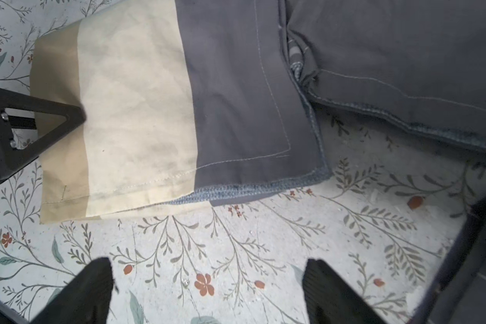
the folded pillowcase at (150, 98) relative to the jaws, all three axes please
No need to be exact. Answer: I'd say 56 mm left, 5 mm up and 154 mm forward.
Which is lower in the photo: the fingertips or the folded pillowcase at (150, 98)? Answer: In the photo, the fingertips appear lower than the folded pillowcase at (150, 98).
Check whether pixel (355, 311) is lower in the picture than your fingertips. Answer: Yes.
